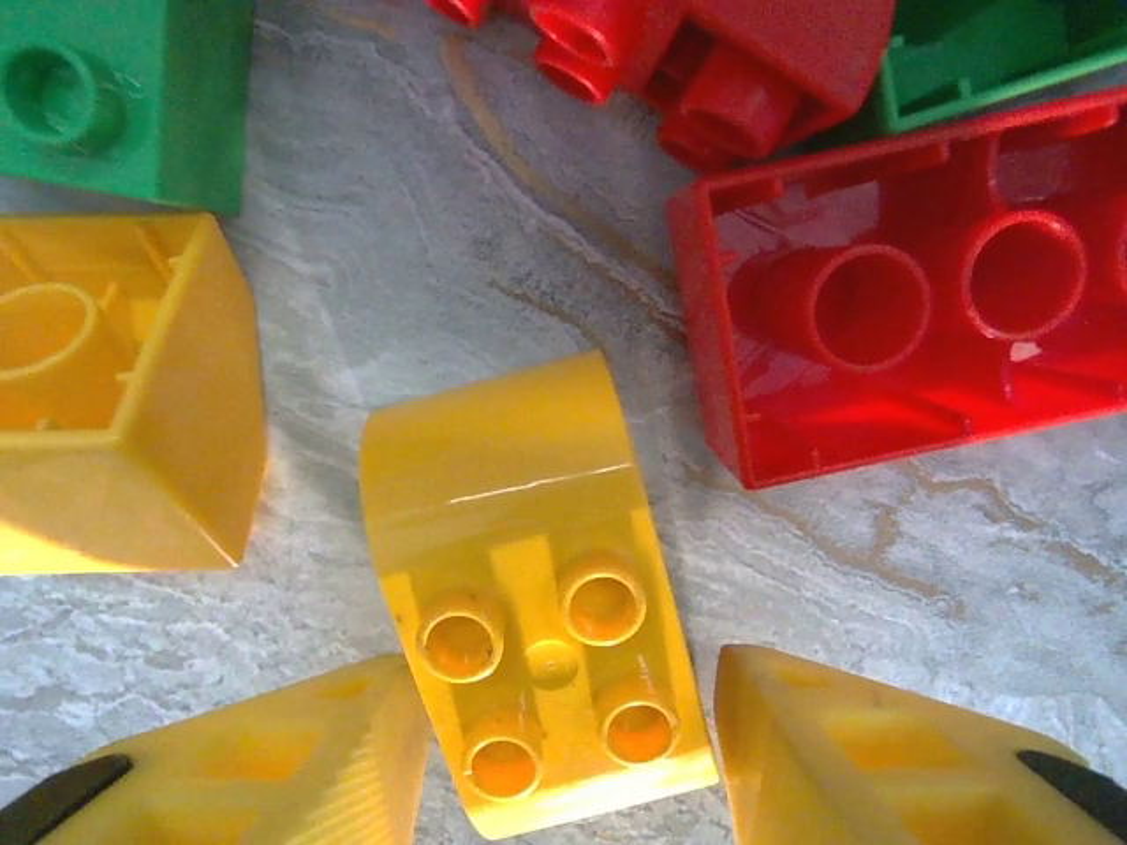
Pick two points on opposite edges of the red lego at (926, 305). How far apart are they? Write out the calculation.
True size ~ 3.2 cm
Opposite edges: (890, 139), (956, 443)
Size in the image = sqrt((956 - 890)**2 + (443 - 139)**2) = 311 px
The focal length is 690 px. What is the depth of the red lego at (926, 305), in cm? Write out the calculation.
Distance = focal length * true size / size in the image = 690 * 3.2 / 311 = 7.1 cm
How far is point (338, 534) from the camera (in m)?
0.096
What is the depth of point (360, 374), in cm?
9.1
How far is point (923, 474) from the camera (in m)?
0.096
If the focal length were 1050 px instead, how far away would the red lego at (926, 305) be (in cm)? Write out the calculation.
Distance = focal length * true size / size in the image = 1050 * 3.2 / 311 = 10.8 cm
